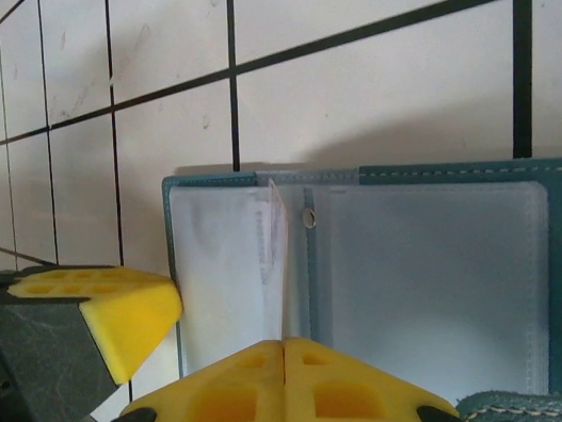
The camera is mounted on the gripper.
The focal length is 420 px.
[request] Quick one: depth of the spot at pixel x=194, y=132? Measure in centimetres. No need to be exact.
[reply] 18 cm.
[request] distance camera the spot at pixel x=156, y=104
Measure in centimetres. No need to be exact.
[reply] 20 cm.
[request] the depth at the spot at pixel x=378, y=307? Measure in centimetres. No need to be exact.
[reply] 12 cm.
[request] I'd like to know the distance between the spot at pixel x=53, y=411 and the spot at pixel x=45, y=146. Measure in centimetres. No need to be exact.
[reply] 21 cm.
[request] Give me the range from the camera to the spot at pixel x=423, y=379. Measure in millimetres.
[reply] 113 mm.
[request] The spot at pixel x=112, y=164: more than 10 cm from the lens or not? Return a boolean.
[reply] True
